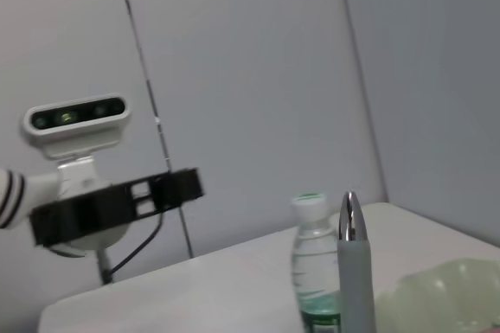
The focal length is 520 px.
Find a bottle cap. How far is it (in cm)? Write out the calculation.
Position in the image: (310, 207)
Opposite edges: (294, 211), (327, 203)
Apparent size = sqrt((327 - 294)^2 + (211 - 203)^2) = 34 px
Real size ≈ 2.9 cm
Distance from the camera = focal length * real size / apparent size = 520 * 2.9 / 34 = 44.4 cm
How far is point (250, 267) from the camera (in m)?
0.775
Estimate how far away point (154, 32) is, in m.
0.830
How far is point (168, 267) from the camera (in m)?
0.841
